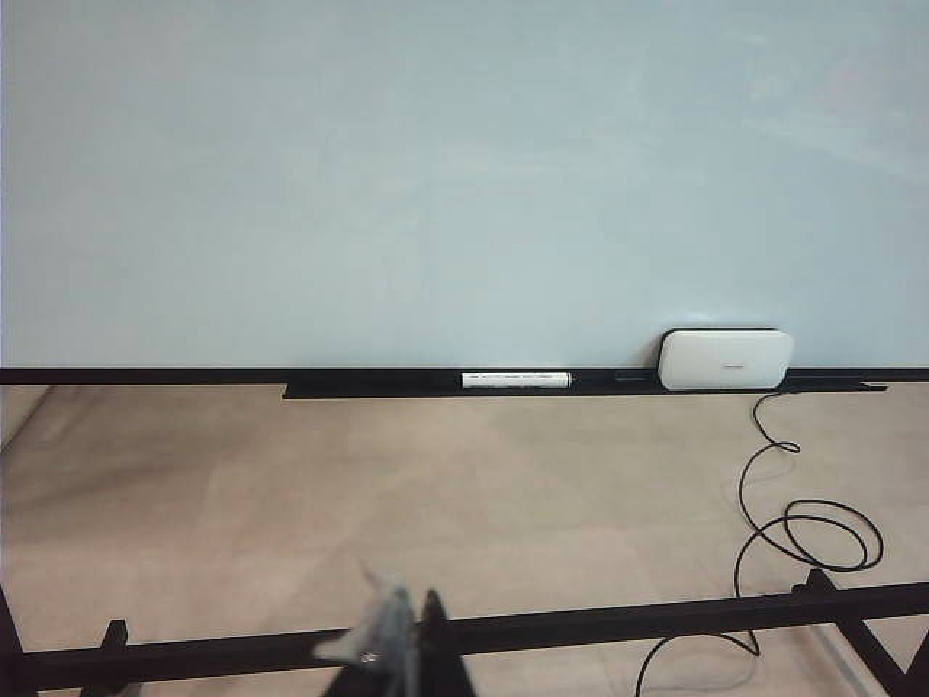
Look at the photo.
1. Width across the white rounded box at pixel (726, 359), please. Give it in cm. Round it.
6 cm.
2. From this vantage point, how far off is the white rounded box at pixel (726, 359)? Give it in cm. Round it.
64 cm.
